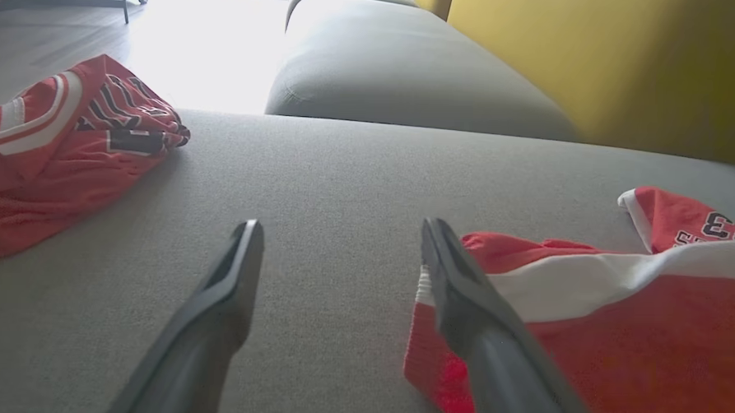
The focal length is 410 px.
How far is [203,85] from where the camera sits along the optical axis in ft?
4.736

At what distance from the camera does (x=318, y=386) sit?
0.216 metres

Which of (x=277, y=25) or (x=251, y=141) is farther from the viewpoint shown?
(x=277, y=25)

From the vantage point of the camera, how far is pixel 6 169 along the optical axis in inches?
9.54

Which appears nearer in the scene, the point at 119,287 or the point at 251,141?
the point at 119,287

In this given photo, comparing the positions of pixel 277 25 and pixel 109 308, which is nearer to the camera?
pixel 109 308

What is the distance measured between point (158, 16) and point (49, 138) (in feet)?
7.670

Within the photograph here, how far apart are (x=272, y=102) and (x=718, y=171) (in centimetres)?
64.5

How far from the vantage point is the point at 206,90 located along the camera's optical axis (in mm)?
1425

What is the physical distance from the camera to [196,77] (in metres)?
1.496

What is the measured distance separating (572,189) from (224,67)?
5.179ft

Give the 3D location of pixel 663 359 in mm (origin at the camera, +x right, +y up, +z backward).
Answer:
(145, -75, -209)

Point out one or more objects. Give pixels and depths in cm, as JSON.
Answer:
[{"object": "yellow backrest", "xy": [636, 22], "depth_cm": 64.1}]

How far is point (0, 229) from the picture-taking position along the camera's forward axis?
0.784ft

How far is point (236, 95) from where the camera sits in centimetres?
143.3

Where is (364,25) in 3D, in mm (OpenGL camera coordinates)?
(-8, 458, -976)

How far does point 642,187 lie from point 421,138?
21.0cm

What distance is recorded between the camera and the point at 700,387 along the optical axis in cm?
21.1
